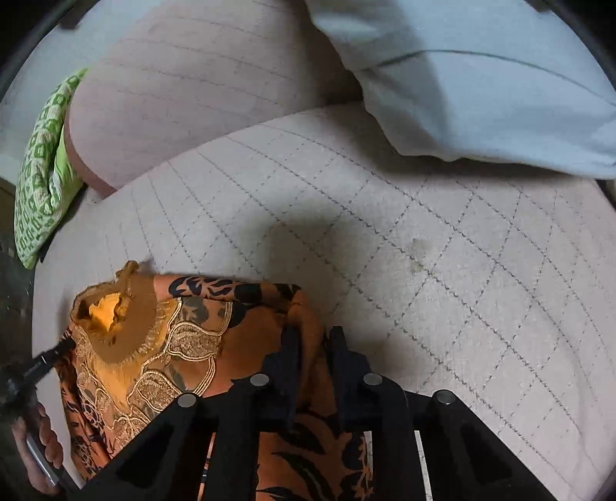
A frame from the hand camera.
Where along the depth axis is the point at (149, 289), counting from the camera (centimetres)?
approximately 16.2 centimetres
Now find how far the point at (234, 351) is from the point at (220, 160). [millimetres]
approximately 177 millimetres
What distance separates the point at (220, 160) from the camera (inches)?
approximately 7.9 inches
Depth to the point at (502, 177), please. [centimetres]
approximately 11.7 centimetres
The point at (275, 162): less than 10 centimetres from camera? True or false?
false
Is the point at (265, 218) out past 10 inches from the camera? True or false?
false
